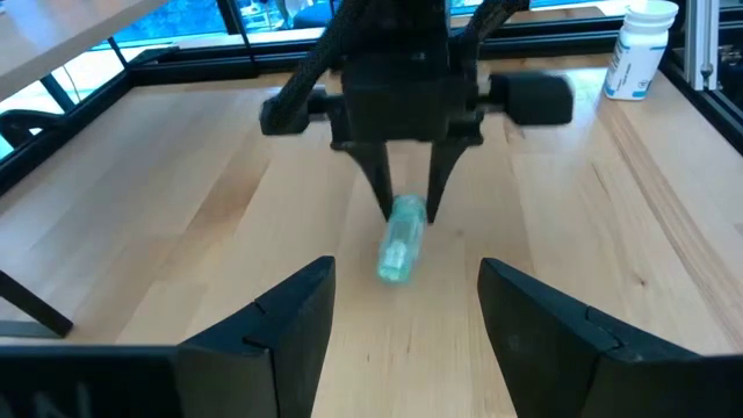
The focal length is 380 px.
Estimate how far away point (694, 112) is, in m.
0.366
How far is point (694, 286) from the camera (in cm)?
23.5
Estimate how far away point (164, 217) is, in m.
0.343
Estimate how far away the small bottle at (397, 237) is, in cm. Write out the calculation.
Physical size ≈ 2.6 cm
Endpoints: (385, 235), (420, 243)
Size in pixels = √((420 - 385)² + (243 - 235)²) = 36 px
Distance = focal length · physical size / size in pixels = 380 · 2.6 / 36 = 27.4 cm
